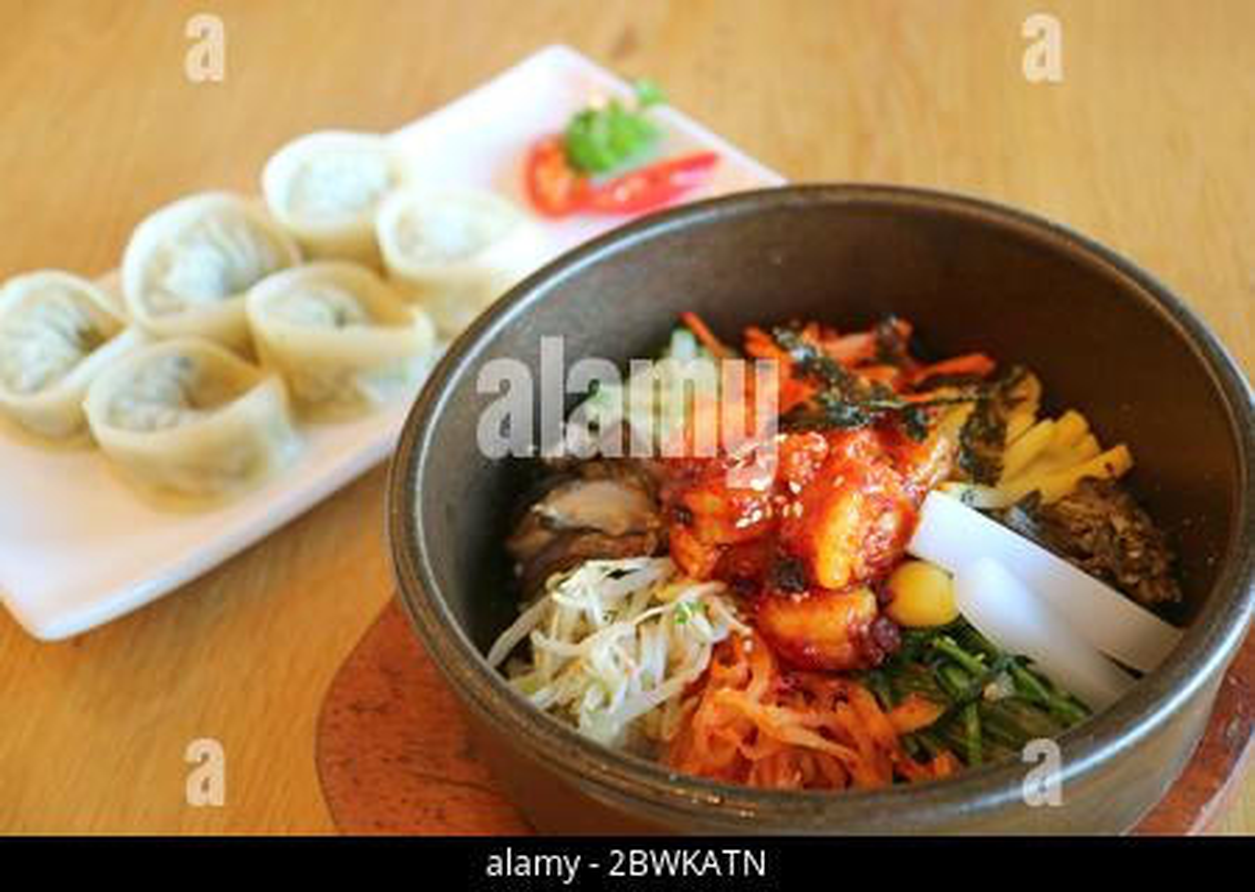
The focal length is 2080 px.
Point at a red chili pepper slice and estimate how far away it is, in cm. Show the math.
Pixel: (609, 193)
Edge pixels: (528, 185), (706, 177)
Size in pixels = √((706 - 528)² + (185 - 177)²) = 178 px
Actual size ≈ 5.2 cm
Distance from the camera = focal length · actual size / size in pixels = 2080 · 5.2 / 178 = 60.8 cm
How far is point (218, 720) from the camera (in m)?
0.476
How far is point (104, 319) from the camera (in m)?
0.573
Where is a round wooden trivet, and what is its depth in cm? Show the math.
Pixel: (458, 795)
Edge pixels: (316, 745), (1245, 762)
Size in pixels = √((1245 - 316)² + (762 - 745)²) = 929 px
Actual size ≈ 18.5 cm
Distance from the camera = focal length · actual size / size in pixels = 2080 · 18.5 / 929 = 41.4 cm
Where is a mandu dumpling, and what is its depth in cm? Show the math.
Pixel: (191, 422)
Edge pixels: (87, 400), (297, 444)
Size in pixels = √((297 - 87)² + (444 - 400)²) = 215 px
Actual size ≈ 5.5 cm
Distance from the camera = focal length · actual size / size in pixels = 2080 · 5.5 / 215 = 53.2 cm
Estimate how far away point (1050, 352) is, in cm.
45.8
